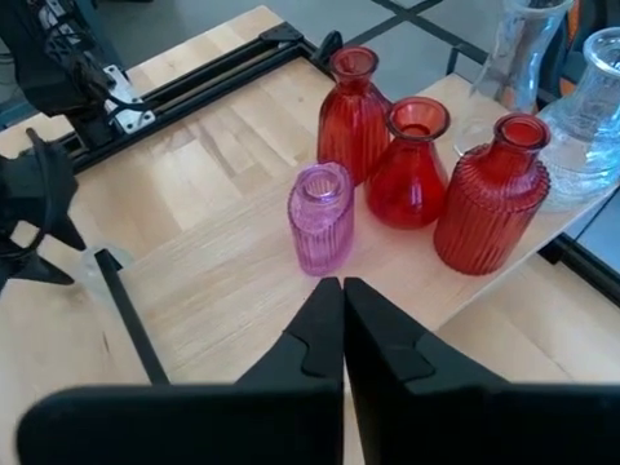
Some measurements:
Seen from the camera, the spot at (20, 200) lies at a depth of 336mm.
Checking the pink vase at (320, 218) against the spot at (22, 395), the farther from the camera turns out to be the spot at (22, 395).
Looking through the camera, the spot at (115, 186) is about 612mm away.
Of the spot at (39, 302) and the spot at (187, 366), the shallower in depth is the spot at (187, 366).
Depth-wise, the spot at (609, 268) exceeds the spot at (485, 151) by 203mm.
Measured point to point, the pink vase at (320, 218) and the spot at (485, 151) are 113mm apart.
A straight line from the spot at (609, 268) to the spot at (115, 186) would be 640mm long.
